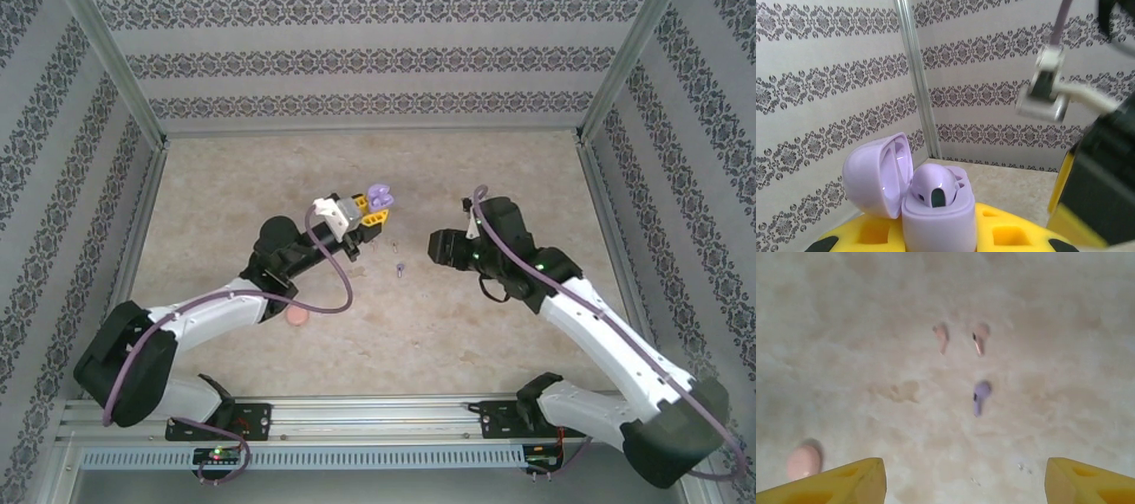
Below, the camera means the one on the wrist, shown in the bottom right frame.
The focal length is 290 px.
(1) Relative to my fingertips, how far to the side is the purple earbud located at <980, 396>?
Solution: 1.7 cm right
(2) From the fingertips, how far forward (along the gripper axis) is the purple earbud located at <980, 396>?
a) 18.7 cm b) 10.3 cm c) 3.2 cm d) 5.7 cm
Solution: a)
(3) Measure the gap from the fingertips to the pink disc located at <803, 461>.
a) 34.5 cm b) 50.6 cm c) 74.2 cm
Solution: a)
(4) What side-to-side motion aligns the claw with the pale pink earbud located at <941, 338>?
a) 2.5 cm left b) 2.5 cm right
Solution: a)
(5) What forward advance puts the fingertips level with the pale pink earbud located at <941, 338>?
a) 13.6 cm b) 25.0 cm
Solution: b)
